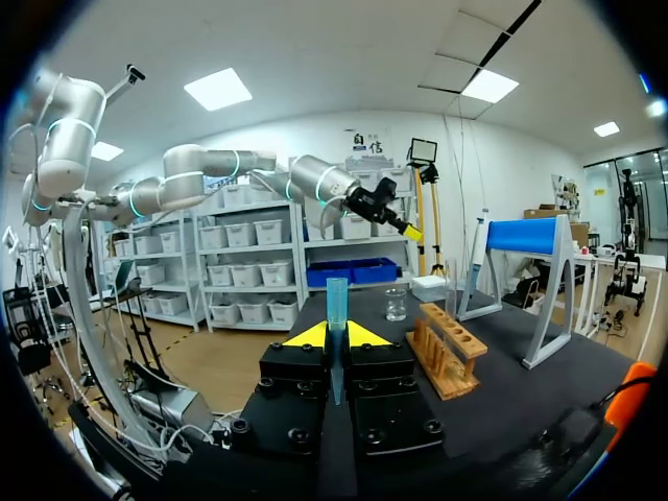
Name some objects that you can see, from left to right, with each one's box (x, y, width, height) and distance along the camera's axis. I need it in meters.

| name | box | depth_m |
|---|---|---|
| white storage bin | [159, 294, 29, 22] | 2.202 |
| white storage bin | [199, 225, 29, 24] | 2.082 |
| white storage bin | [208, 265, 25, 21] | 2.159 |
| white storage bin | [224, 222, 33, 25] | 2.114 |
| white storage bin | [230, 264, 31, 23] | 2.085 |
| white storage bin | [238, 297, 31, 28] | 2.117 |
| white storage bin | [254, 219, 29, 26] | 2.085 |
| white storage bin | [258, 260, 35, 27] | 2.067 |
| white storage bin | [268, 300, 31, 26] | 2.123 |
| blue plastic bin | [307, 261, 46, 26] | 2.012 |
| white storage bin | [340, 215, 32, 25] | 1.985 |
| blue plastic bin | [351, 258, 47, 26] | 1.994 |
| white storage bin | [351, 170, 28, 22] | 2.067 |
| white storage bin | [373, 212, 31, 25] | 2.052 |
| white storage bin | [379, 168, 33, 24] | 2.016 |
| glass beaker | [385, 288, 22, 33] | 0.597 |
| wooden test tube rack | [406, 304, 81, 96] | 0.279 |

